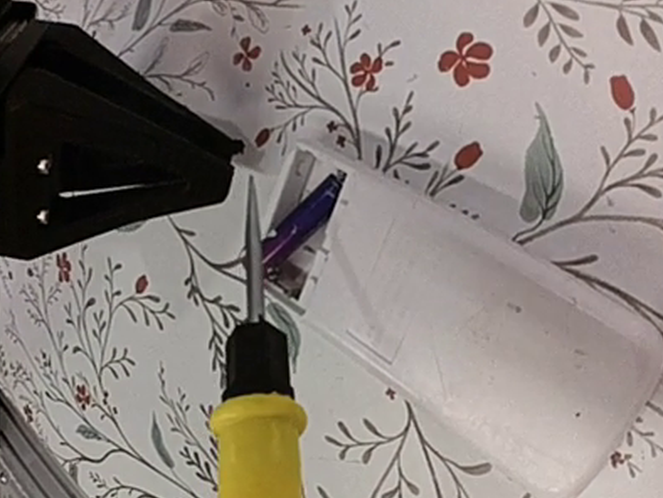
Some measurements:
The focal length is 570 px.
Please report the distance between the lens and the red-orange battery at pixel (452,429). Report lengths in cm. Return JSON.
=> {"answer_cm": null}
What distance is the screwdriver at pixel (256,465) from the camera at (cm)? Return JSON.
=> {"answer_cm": 9.3}
